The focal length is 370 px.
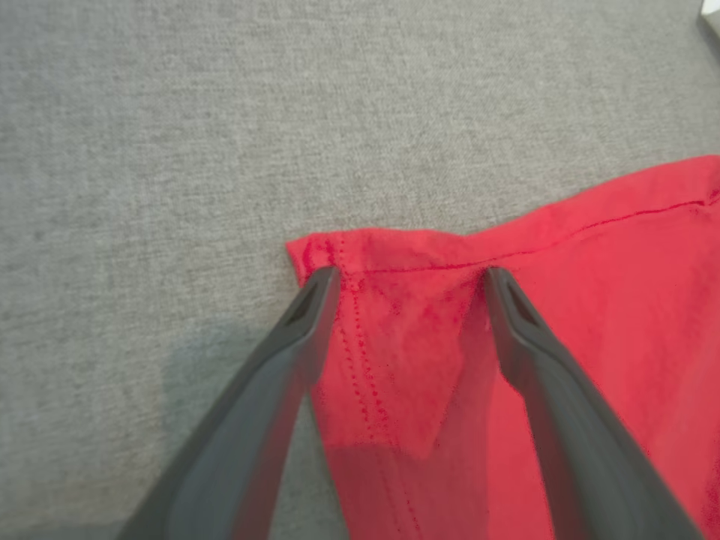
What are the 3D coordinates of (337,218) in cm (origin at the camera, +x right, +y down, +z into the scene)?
(-0.6, -1.6, 11.1)

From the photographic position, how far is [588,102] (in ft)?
0.463

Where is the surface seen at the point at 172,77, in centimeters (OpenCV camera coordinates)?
(-5.5, -5.7, 11.0)

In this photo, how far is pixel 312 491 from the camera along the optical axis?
0.099 meters

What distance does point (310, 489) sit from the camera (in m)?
0.099

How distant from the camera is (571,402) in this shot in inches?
2.50

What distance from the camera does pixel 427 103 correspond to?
0.410ft

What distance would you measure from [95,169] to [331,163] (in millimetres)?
63

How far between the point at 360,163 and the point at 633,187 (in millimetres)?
112

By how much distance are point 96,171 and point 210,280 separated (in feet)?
0.136

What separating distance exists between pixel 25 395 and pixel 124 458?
2.7 centimetres

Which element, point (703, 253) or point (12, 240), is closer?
point (12, 240)

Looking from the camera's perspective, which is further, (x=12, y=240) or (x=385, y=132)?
(x=385, y=132)

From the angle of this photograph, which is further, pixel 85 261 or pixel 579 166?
pixel 579 166

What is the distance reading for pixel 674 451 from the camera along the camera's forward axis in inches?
4.66

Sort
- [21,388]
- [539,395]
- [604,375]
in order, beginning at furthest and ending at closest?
[604,375] > [21,388] > [539,395]

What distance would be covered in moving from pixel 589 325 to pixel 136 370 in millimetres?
138

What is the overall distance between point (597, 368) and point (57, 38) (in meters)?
0.196

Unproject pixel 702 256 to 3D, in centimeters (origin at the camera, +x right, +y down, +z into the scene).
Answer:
(14.3, -0.5, 13.5)

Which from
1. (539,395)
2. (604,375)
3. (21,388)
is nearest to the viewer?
(539,395)

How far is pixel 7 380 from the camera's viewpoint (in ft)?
0.295

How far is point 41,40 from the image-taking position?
10.5cm

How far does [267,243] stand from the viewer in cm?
10.6
